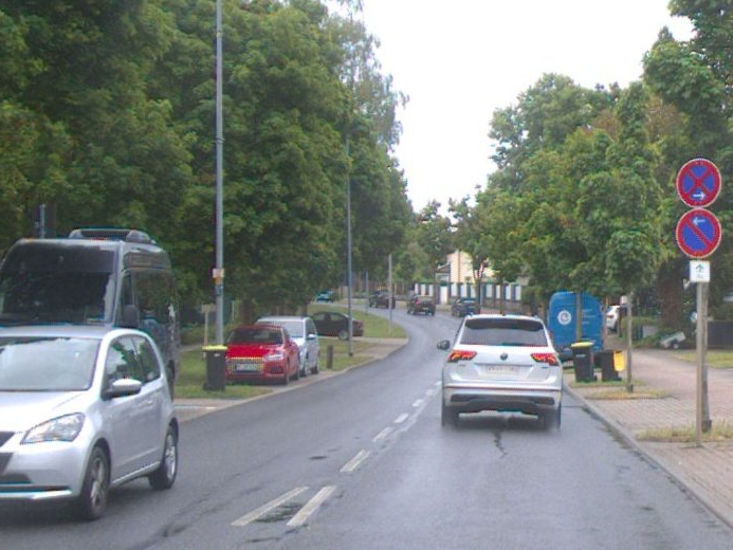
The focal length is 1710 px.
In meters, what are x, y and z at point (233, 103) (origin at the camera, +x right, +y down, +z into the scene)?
(-3.18, -3.99, 42.58)

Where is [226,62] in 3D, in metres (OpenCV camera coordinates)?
(-3.34, -4.91, 42.65)

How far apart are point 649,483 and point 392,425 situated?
29.0ft

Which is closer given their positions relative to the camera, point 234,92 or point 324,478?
point 324,478

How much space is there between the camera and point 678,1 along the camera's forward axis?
2358 cm

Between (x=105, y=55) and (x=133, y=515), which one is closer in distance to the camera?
(x=133, y=515)

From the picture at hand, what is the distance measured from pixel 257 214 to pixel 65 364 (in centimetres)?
2646

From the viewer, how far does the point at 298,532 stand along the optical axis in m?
12.7

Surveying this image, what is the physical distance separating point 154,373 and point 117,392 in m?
0.51

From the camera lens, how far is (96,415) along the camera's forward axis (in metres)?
14.4

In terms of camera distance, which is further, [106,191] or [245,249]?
[245,249]

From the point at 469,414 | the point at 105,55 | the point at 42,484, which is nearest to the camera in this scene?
the point at 42,484

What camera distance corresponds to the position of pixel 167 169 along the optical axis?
36994mm

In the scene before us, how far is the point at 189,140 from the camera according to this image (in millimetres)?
36815

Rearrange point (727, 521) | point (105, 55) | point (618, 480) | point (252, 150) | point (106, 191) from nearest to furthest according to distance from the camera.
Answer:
1. point (727, 521)
2. point (618, 480)
3. point (105, 55)
4. point (106, 191)
5. point (252, 150)

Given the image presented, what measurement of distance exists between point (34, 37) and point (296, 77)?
20775 mm

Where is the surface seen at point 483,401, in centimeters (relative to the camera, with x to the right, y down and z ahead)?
(169, 174, 2472)

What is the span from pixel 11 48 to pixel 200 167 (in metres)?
23.4

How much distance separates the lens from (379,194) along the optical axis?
252 ft

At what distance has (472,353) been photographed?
2471cm

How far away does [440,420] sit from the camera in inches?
975

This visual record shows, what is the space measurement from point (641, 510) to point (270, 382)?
2412cm

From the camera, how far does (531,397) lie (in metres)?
24.7
